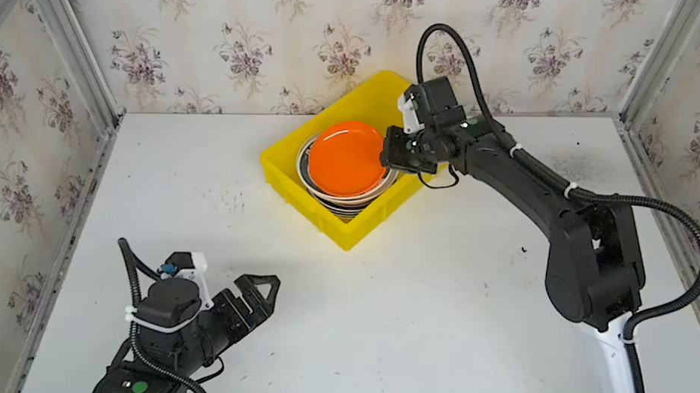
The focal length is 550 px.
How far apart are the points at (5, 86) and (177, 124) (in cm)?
38.3
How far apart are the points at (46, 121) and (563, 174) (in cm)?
102.6
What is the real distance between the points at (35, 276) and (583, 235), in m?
0.926
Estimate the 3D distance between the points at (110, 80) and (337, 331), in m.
0.740
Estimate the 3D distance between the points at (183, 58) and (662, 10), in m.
0.993
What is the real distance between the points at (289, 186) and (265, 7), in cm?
37.9
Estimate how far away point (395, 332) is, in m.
0.929
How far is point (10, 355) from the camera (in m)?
0.914
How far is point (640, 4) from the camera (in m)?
1.093
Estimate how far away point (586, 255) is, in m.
0.583
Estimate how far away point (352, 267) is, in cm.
100.4
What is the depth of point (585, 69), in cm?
121.7
